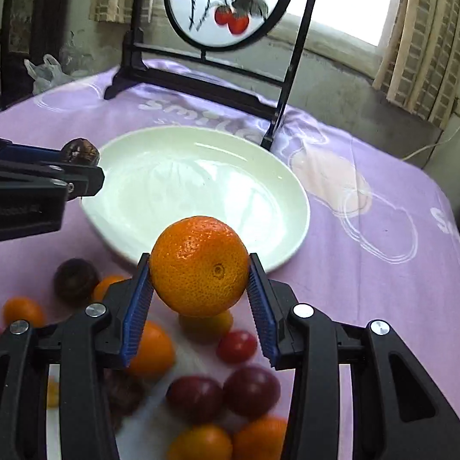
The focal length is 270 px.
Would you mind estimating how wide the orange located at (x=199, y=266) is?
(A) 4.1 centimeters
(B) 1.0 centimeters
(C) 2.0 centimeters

A

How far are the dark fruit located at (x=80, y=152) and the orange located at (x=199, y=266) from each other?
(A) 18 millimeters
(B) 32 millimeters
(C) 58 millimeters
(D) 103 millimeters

D

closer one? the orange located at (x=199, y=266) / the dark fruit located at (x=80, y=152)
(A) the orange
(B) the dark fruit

A

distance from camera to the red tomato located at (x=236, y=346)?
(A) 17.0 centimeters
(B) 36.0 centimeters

A

